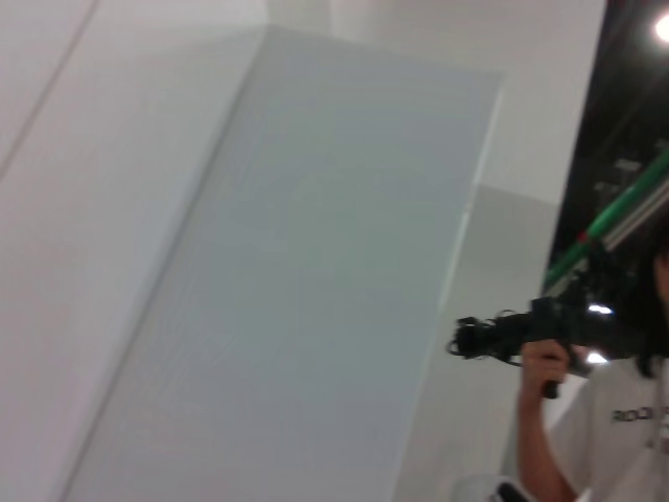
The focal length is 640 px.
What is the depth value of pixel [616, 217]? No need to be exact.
3.28 m.

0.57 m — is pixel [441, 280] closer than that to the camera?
No.

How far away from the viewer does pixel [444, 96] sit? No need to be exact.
0.89 m.

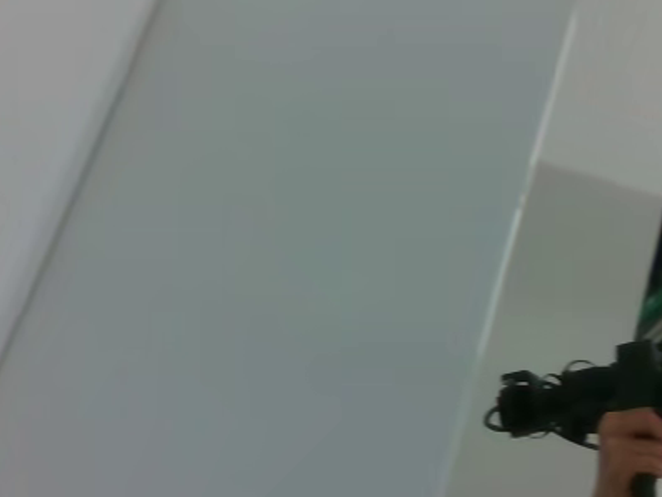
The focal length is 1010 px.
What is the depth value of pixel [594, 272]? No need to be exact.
1.62 m.

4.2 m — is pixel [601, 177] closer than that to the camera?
Yes.

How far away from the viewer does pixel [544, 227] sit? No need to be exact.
1.65 m.

